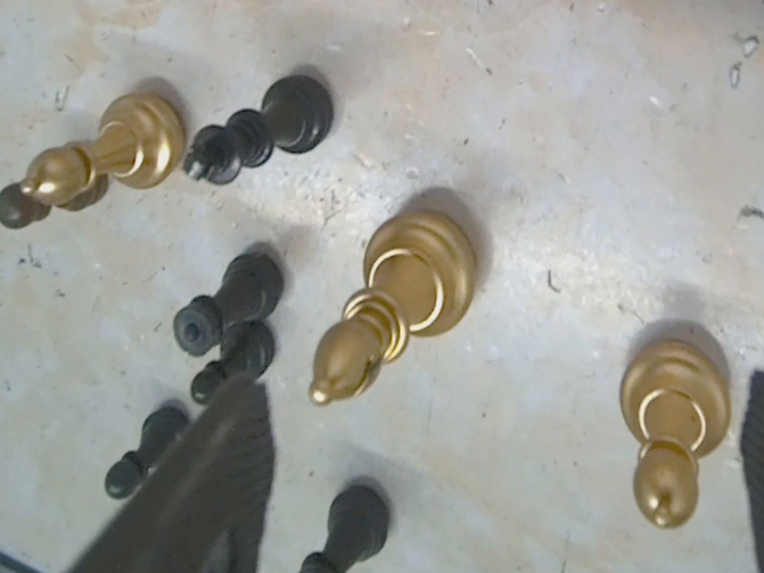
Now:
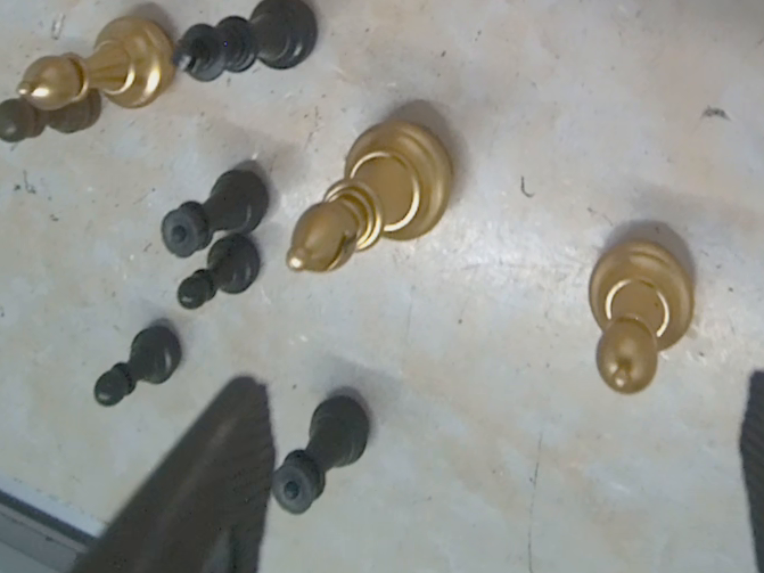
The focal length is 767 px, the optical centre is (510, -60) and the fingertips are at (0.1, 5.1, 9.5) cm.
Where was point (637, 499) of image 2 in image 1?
out of view
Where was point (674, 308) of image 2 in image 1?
[710, 418]
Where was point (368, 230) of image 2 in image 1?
[391, 343]
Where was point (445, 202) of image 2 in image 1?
[469, 296]
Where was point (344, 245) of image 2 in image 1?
[368, 370]
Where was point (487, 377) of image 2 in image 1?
[512, 473]
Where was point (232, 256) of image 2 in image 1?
[246, 343]
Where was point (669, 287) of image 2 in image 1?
[704, 395]
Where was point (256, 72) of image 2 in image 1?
[271, 161]
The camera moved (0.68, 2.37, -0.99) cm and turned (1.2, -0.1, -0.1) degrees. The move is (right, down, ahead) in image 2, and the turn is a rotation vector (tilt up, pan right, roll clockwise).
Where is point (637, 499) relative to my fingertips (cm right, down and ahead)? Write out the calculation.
Same point in image 1: out of view, so can't triangulate
Estimated depth ≈ 19.8 cm
Right of the camera ≈ 3.3 cm
Down from the camera ≈ 13.4 cm
Offset = (right, down, depth) - fingertips = (3.3, 13.4, 19.8) - (0.1, 5.1, 9.5) = (3.2, 8.3, 10.3) cm
Would the fingertips close on that exact spot? no
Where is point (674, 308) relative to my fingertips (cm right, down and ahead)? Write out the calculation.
Same point in image 1: (710, 418)
Lens distortion: small
With the camera's turn undone = (710, 418) rotated by (-1.2, 0.1, 0.1) degrees = (713, 441)
Shift in y = 441 - 308 = 133 px
Pixels from centre = 441 - (-60) = 501 px
Depth = (focal length · move down - pixels from centre · move ahead) / shift = (767 · 2.37 - 501 · (-0.99)) / 133 = (1817.79 - (-495.99)) / 133 = 2313.78 / 133 = 17.4 cm
Right of the camera ≈ 3.7 cm
Down from the camera ≈ 7.7 cm
Offset = (right, down, depth) - fingertips = (3.7, 7.7, 17.4) - (0.1, 5.1, 9.5) = (3.6, 2.6, 7.9) cm
Would the fingertips close on that exact spot? no
